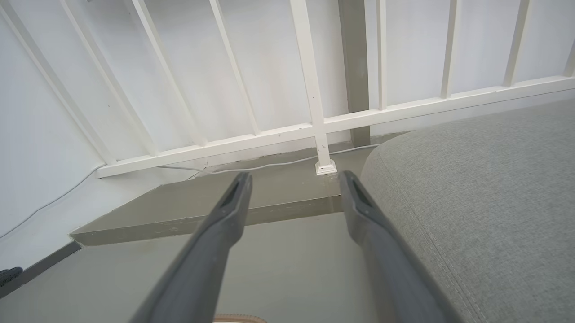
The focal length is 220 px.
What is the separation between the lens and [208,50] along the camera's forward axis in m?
0.81

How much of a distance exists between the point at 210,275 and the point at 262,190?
706mm

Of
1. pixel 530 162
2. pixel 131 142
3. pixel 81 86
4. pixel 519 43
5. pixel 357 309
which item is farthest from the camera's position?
pixel 131 142

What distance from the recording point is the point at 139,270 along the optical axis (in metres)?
0.68

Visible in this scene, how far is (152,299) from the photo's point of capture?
5.4cm

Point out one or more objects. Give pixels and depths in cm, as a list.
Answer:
- white railing (317,112): 66.6 cm

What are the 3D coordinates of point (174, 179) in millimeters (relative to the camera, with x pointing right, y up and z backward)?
(-514, -84, -1000)

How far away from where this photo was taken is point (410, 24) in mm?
703

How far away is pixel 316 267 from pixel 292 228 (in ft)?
0.50

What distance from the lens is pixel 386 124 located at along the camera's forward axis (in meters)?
0.89

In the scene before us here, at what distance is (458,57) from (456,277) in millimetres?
881

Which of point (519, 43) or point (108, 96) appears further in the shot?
point (108, 96)

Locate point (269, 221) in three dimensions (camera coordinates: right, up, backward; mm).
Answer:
(-58, -199, -720)

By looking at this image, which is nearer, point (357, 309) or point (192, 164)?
point (357, 309)

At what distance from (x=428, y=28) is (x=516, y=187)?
71.9 cm

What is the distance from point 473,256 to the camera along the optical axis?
0.19 m

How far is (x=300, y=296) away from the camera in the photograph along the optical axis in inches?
19.73

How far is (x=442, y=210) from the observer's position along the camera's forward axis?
9.27 inches
